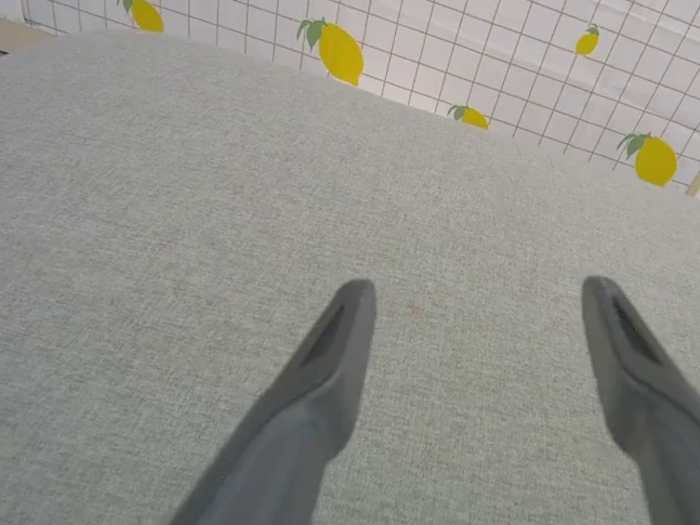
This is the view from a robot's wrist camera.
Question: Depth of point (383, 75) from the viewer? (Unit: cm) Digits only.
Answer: 92.9

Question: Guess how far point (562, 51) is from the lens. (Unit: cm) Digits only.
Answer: 81.1

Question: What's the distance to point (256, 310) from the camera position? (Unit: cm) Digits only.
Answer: 23.2

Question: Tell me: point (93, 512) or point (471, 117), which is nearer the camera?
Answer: point (93, 512)

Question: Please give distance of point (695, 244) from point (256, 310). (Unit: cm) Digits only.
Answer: 29.8

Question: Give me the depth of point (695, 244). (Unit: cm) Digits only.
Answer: 33.2

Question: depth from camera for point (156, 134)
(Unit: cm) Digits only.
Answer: 32.7

